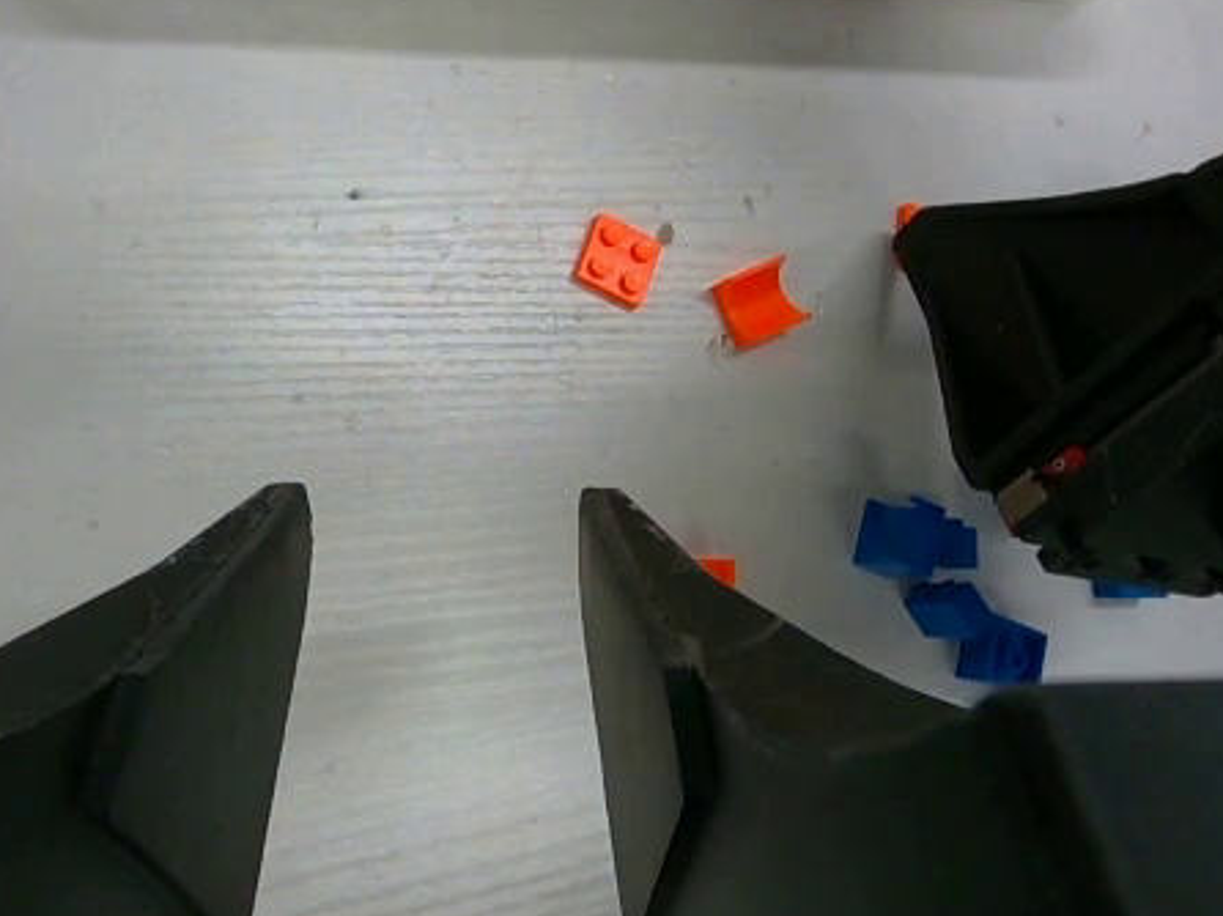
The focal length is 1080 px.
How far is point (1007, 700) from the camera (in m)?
0.04
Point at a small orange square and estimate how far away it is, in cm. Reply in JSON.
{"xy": [618, 261], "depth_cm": 23.3}
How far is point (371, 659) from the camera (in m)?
0.20
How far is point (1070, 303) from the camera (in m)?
0.21
